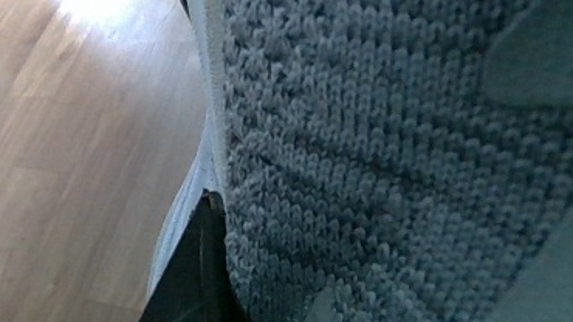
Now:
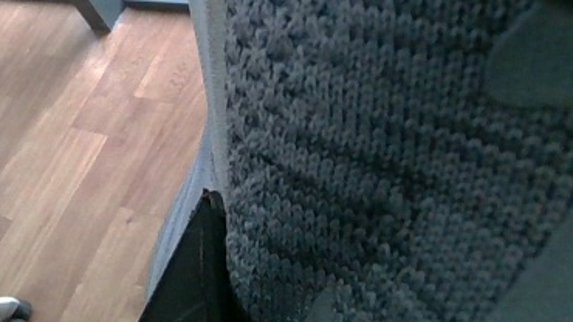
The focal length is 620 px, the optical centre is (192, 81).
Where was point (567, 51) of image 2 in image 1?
on the gripper
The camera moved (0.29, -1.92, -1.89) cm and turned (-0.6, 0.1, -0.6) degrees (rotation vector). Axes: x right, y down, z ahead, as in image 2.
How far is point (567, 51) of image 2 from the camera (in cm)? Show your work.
Match in image 1: it moves with the camera, so can't triangulate
Depth by eye ≈ 5.5 cm
